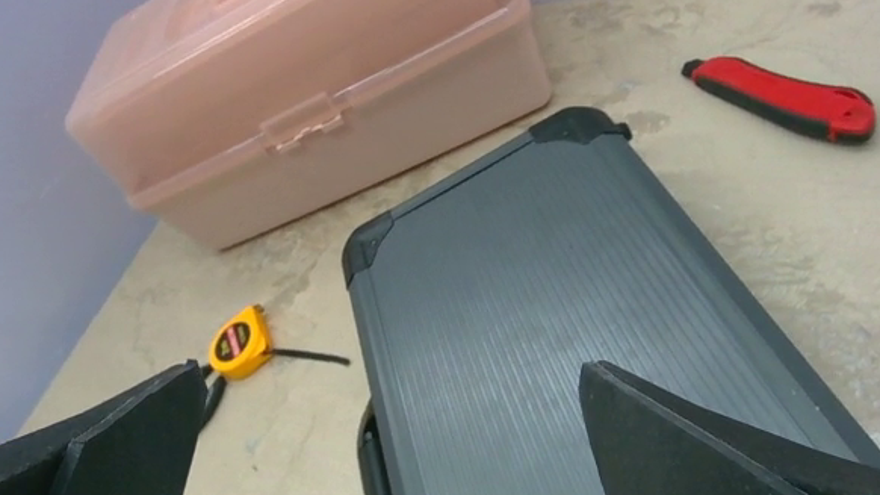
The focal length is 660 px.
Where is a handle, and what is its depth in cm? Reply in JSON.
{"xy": [820, 111], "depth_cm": 43.9}
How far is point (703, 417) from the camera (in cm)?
10.2
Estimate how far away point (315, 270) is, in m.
0.628
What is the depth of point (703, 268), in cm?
33.0
